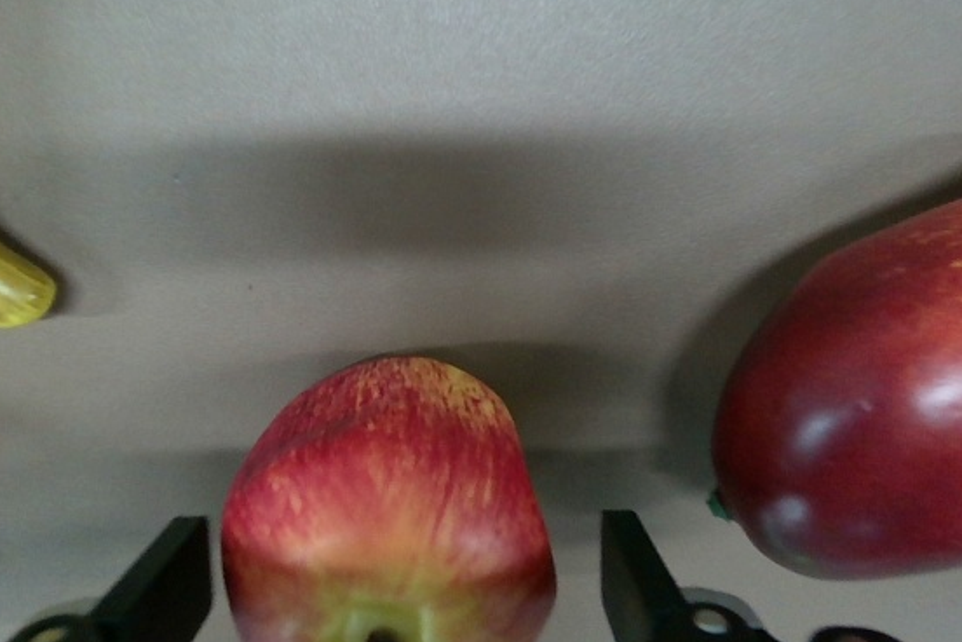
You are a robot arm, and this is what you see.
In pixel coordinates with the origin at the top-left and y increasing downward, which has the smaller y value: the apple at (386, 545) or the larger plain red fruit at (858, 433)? The larger plain red fruit.
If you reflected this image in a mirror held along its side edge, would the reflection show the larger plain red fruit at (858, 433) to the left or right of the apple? Left.
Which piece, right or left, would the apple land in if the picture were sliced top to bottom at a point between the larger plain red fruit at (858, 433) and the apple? Left.
